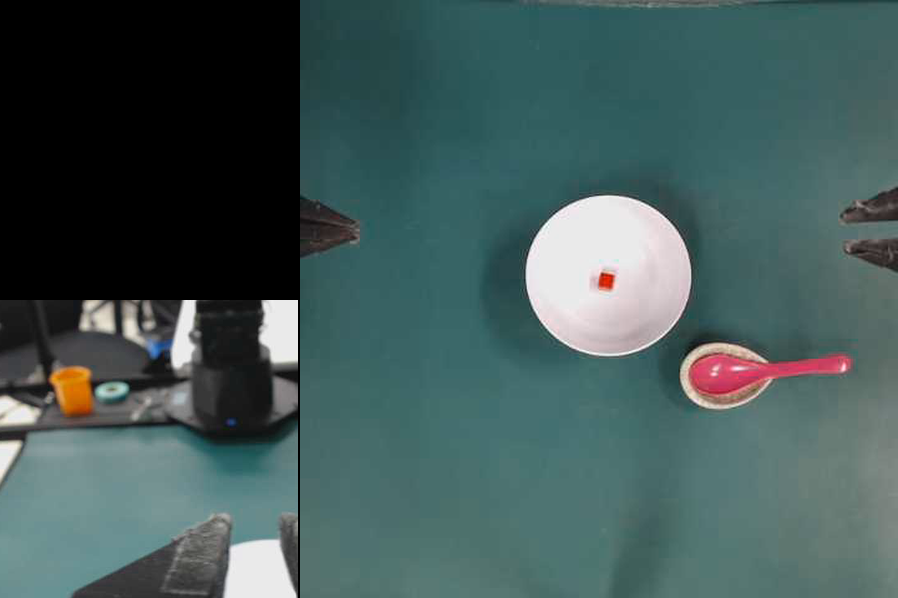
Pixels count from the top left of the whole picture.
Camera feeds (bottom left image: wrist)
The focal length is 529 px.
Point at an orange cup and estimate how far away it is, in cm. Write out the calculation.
Position in the image: (73, 390)
Endpoints: (55, 393), (92, 389)
Apparent size = sqrt((92 - 55)^2 + (393 - 389)^2) = 37 px
Actual size: about 5.5 cm
Distance = focal length * actual size / apparent size = 529 * 5.5 / 37 = 78.6 cm
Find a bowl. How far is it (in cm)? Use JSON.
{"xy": [257, 585], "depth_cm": 46.8}
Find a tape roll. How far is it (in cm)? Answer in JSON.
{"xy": [111, 391], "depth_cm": 86.1}
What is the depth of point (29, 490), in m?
0.659
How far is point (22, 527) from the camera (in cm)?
60.0
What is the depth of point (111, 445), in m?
0.740
